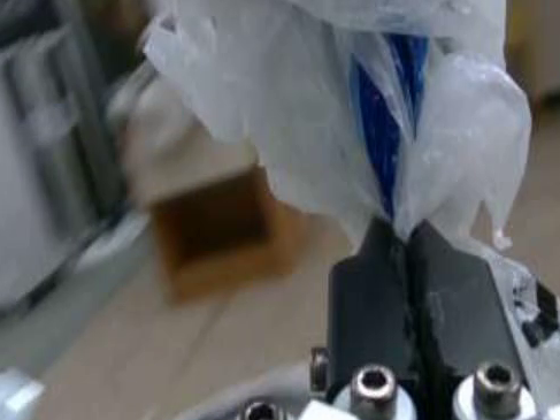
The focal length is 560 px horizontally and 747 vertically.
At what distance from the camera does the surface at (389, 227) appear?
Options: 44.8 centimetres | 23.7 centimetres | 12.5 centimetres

12.5 centimetres

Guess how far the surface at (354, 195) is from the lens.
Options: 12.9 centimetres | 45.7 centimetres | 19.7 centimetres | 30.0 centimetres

12.9 centimetres

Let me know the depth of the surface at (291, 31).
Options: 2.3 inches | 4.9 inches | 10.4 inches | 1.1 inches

4.9 inches

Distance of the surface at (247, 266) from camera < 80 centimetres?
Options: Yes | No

No

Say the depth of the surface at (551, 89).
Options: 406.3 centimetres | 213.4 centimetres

213.4 centimetres

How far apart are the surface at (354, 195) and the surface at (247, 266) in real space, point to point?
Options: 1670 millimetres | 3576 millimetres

1670 millimetres

